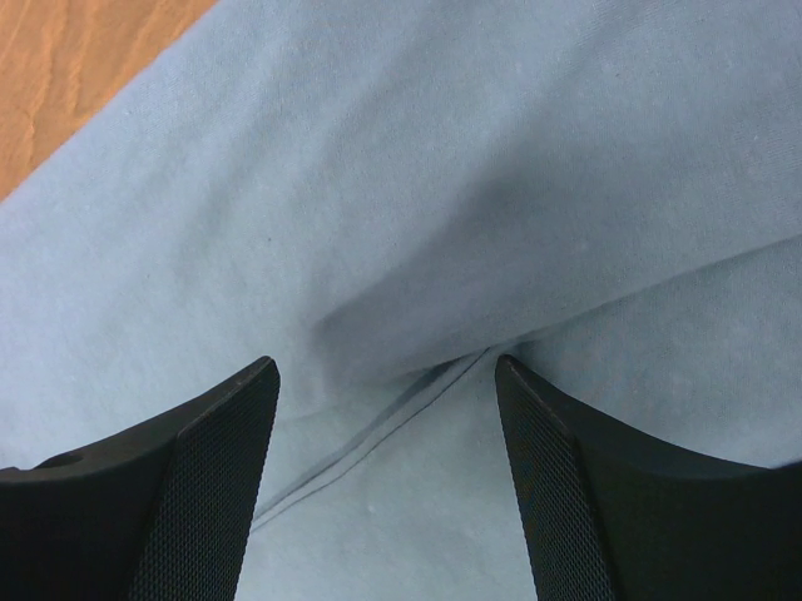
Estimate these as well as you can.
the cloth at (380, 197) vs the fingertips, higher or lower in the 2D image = higher
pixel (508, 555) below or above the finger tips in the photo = below
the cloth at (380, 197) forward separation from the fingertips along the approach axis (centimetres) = 4.1
